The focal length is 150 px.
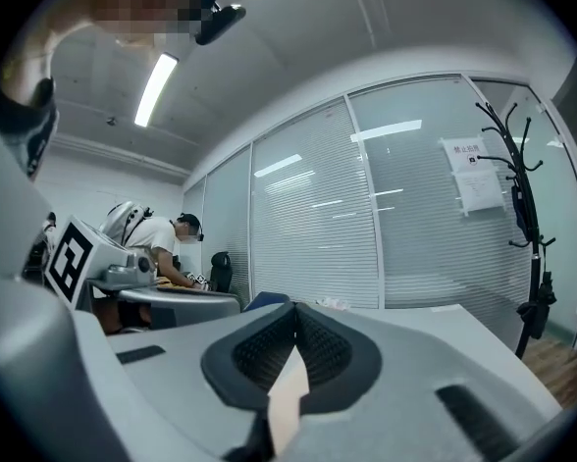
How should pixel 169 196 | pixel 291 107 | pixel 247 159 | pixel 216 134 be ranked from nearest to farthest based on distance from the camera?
pixel 291 107, pixel 247 159, pixel 216 134, pixel 169 196

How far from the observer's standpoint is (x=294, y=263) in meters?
1.067

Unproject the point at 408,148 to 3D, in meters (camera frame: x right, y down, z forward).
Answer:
(0.732, -0.505, 0.664)

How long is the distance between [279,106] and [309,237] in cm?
145.6

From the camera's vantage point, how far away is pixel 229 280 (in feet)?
3.947

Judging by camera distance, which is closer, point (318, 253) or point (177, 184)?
point (318, 253)

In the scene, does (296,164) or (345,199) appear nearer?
(345,199)

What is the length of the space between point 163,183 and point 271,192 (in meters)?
2.804

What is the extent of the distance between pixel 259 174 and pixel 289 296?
1143 mm

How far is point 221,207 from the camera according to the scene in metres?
1.694

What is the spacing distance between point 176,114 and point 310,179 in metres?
2.967

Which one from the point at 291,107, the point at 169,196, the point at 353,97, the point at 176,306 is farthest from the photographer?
the point at 169,196

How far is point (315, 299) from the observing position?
0.951m

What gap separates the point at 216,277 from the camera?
1.339 meters

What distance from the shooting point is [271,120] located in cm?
134.3

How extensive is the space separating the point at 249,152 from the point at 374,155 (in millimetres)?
1276

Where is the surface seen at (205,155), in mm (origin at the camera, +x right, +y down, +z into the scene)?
(-1456, -1307, 2208)

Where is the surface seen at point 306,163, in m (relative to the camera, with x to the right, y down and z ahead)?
(0.139, -0.530, 1.078)

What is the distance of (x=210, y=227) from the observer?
5.921 ft

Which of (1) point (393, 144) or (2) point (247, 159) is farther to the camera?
(2) point (247, 159)

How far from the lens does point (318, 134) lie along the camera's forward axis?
103.7cm

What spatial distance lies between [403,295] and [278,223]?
99.6 cm

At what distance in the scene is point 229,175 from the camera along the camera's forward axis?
169.0 centimetres
